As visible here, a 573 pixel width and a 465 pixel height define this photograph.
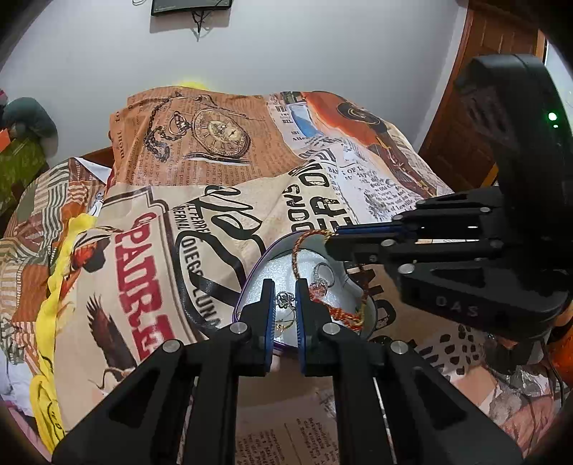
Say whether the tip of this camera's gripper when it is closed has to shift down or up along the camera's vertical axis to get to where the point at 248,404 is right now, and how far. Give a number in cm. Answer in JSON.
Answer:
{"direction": "down", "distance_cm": 8.0}

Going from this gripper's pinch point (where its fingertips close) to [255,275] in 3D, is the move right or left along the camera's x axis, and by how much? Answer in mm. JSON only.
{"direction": "left", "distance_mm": 22}

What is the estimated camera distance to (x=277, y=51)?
939mm

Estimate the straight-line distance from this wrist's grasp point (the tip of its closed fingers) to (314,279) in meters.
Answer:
0.038

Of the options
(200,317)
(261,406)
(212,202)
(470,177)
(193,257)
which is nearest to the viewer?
(261,406)

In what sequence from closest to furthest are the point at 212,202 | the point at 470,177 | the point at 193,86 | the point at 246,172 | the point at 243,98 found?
the point at 212,202 → the point at 246,172 → the point at 243,98 → the point at 193,86 → the point at 470,177

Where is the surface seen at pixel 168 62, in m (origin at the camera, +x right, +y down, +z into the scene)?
(-0.619, -0.876, 0.767)

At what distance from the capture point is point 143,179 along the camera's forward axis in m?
0.297

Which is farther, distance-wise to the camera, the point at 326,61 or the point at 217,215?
the point at 326,61

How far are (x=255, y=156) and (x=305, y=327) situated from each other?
0.398 m

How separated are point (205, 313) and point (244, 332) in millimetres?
89

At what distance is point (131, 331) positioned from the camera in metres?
0.117

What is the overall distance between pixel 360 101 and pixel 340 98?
98.9cm

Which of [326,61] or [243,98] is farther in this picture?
[326,61]

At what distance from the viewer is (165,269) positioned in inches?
6.04

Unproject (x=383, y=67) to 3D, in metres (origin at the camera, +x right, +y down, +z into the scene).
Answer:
(0.700, -1.192, 1.163)

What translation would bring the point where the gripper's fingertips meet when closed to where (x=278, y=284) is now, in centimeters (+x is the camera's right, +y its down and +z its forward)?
(-0.6, 0.5, 2.8)

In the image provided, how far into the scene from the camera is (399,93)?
1.370 metres

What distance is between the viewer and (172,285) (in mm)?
149

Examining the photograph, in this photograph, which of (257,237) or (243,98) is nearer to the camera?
(257,237)

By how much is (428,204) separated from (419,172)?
15.29 inches

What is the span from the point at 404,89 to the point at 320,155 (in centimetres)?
173.4

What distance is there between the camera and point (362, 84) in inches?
49.19

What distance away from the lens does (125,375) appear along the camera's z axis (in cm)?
10.1

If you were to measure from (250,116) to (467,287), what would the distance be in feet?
1.840

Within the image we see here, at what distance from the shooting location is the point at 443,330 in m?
0.130

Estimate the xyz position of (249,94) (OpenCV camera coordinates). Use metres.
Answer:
(-0.223, -0.798, 1.101)
